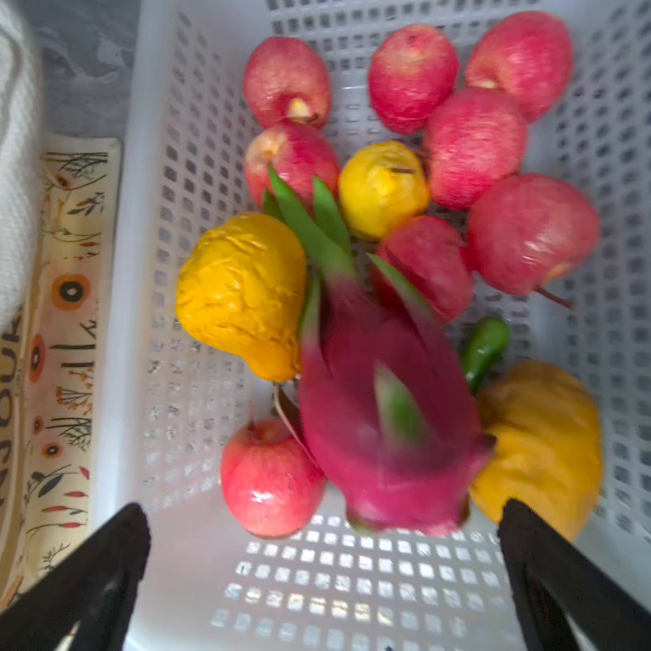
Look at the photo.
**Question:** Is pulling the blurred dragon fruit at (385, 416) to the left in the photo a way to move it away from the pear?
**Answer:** No

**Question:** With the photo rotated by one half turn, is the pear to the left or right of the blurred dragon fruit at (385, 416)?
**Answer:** Right

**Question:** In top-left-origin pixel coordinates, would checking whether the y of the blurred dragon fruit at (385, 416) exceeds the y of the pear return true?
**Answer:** Yes

